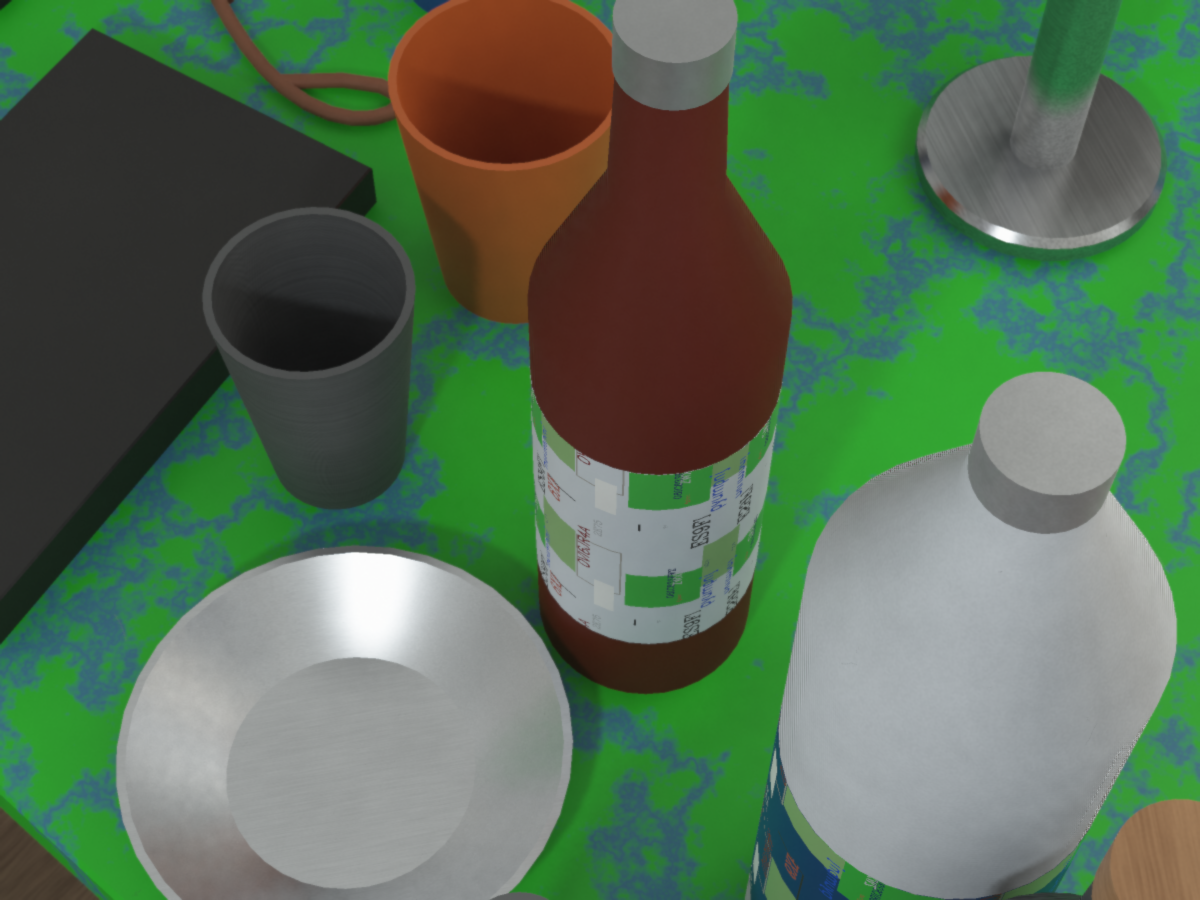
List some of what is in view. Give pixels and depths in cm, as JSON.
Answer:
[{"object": "bottle", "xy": [656, 372], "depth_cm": 58.0}]

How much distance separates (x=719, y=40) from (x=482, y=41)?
0.29m

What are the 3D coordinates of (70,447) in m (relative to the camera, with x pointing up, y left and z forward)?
(0.001, 0.192, 0.769)

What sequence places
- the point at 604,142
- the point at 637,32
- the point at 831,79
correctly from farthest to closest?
the point at 831,79 > the point at 604,142 > the point at 637,32

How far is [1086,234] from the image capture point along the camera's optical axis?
83.5cm

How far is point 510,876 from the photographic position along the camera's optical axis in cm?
68.4

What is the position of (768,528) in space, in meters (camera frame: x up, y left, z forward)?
(-0.029, -0.062, 0.780)

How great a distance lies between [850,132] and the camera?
2.885 feet

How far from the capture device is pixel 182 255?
815mm

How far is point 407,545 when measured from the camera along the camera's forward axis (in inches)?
30.52

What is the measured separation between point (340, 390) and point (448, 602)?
90 mm

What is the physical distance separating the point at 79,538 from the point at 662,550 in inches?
9.29

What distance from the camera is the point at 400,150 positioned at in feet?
2.86

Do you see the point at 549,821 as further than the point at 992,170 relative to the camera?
No

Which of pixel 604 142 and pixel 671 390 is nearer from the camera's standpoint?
pixel 671 390

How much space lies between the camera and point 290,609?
2.442 ft

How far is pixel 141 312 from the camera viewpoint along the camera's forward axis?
801 mm

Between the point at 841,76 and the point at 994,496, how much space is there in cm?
48.8
